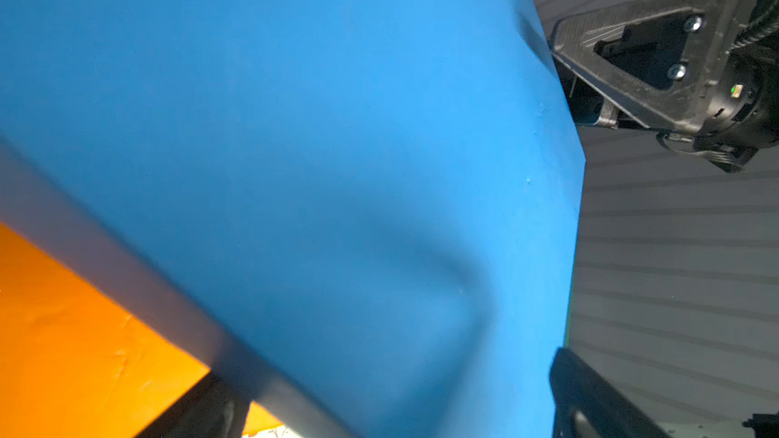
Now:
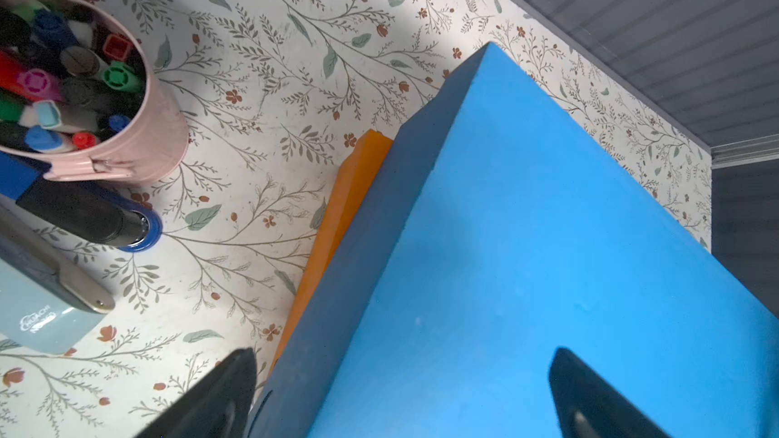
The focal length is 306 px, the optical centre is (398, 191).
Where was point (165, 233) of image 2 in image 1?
out of view
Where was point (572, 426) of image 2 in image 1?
on the gripper
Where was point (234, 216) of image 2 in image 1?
out of view
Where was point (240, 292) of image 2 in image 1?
out of view
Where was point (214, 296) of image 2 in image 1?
out of view
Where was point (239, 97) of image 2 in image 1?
out of view
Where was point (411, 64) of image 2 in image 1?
out of view
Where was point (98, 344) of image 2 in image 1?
out of view
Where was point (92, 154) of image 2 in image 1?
out of view
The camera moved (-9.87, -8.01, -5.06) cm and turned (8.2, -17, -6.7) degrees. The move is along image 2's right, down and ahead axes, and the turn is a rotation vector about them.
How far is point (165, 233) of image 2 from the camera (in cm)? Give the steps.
In image 1: out of view, so can't triangulate
Depth by eye ≈ 28.0 cm
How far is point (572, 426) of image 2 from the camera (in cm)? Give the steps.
In image 1: it moves with the camera, so can't triangulate
Depth by eye ≈ 8.3 cm
